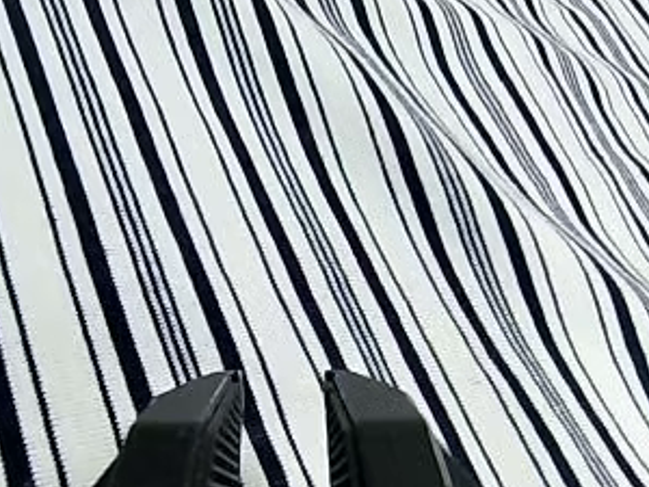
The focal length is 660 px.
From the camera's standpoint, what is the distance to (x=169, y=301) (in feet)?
0.422

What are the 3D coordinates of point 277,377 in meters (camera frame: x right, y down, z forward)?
(-0.009, 0.026, 0.127)

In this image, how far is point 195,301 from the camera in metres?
0.131

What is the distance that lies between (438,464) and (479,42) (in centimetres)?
18.5

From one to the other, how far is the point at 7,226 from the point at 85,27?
2.51 inches

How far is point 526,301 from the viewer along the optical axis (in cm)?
16.1

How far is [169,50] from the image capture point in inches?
6.80

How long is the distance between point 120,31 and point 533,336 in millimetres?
125

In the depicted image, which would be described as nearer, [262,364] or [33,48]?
[262,364]

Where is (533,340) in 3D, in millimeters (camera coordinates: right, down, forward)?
(49, 23, 154)

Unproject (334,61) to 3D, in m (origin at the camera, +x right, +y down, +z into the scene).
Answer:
(0.002, -0.049, 0.190)

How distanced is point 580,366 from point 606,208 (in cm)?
6.2

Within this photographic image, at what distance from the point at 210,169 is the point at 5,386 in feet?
0.225

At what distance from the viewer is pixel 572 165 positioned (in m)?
0.204

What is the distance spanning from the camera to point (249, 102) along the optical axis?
0.171 meters

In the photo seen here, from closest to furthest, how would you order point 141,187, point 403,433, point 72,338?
point 403,433 → point 72,338 → point 141,187

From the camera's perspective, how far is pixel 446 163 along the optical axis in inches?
7.13

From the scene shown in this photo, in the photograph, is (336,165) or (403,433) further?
(336,165)

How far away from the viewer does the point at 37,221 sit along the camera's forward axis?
0.128m

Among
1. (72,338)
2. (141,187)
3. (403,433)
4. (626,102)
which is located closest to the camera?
(403,433)

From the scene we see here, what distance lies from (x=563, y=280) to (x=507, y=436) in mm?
49

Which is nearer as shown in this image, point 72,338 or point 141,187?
point 72,338

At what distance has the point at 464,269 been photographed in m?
0.161
